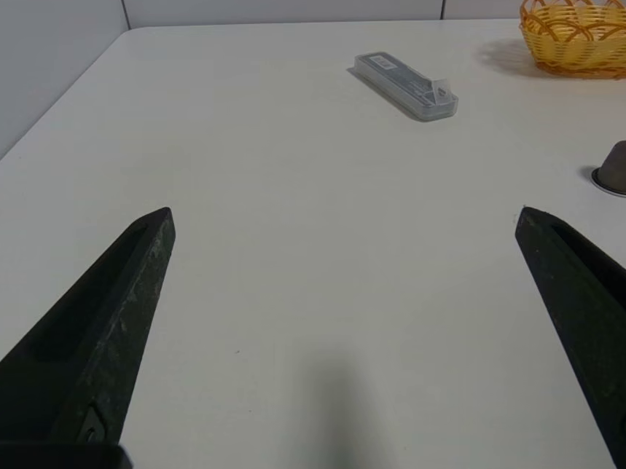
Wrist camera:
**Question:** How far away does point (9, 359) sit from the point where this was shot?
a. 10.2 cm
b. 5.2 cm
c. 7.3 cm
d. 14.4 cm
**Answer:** c

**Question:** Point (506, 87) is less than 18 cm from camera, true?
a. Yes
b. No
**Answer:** b

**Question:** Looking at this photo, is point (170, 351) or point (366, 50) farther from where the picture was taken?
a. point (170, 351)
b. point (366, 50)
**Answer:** b

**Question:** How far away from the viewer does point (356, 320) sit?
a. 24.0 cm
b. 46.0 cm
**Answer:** a

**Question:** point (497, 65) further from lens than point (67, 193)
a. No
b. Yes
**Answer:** b

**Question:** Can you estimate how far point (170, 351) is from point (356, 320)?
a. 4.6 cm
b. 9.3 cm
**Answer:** b

